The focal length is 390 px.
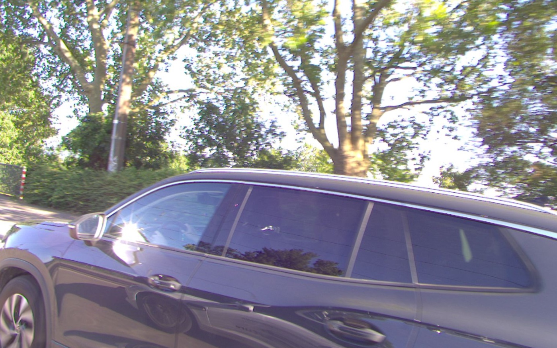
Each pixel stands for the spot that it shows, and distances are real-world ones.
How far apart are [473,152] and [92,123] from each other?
40.7 ft

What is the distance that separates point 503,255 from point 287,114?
740 inches

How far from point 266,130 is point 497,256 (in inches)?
515

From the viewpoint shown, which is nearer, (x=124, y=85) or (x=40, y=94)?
(x=124, y=85)

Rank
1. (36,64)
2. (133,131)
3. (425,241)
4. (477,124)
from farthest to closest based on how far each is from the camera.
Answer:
1. (36,64)
2. (133,131)
3. (477,124)
4. (425,241)

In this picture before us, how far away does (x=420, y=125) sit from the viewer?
12790 millimetres

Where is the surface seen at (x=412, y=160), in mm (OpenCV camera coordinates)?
(5578, -546, 16278)

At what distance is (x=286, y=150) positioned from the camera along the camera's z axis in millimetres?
14325

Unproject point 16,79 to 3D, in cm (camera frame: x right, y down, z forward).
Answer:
(-1249, -433, 1927)

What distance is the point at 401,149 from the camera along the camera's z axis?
1346 cm

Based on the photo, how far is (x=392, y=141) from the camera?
534 inches

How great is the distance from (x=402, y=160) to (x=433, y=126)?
6.58 ft

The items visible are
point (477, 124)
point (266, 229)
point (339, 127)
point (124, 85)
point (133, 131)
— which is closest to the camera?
point (266, 229)

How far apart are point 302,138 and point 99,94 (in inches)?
331

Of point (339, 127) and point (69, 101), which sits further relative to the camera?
point (69, 101)

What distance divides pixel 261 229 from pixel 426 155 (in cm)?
1353

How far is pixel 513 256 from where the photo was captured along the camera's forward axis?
1.54 m

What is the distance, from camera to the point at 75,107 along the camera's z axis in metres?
23.8

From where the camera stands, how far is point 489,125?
29.7 ft

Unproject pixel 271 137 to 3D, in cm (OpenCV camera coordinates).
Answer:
(-24, -121, 1384)

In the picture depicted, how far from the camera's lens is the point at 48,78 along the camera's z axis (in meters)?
22.7

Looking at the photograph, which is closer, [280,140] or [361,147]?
[361,147]

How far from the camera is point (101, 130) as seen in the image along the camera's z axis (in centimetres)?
1407
